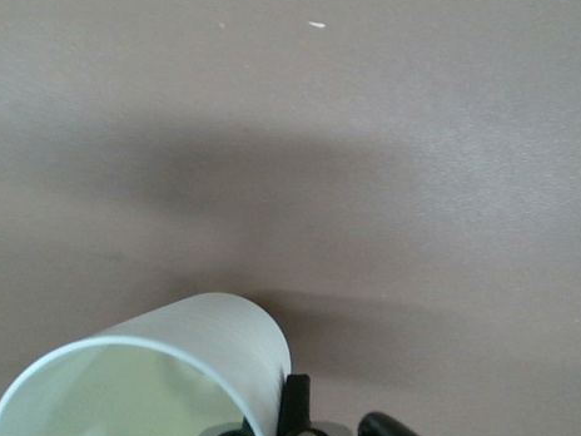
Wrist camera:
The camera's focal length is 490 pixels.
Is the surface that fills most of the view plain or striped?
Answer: Plain
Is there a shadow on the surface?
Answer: Yes, there are dark, soft shadows on the surface.
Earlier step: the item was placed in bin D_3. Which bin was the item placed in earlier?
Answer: Bin D_3
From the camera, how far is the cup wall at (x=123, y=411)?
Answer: Approx. 16.8 centimeters.
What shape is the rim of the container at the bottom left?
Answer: Round
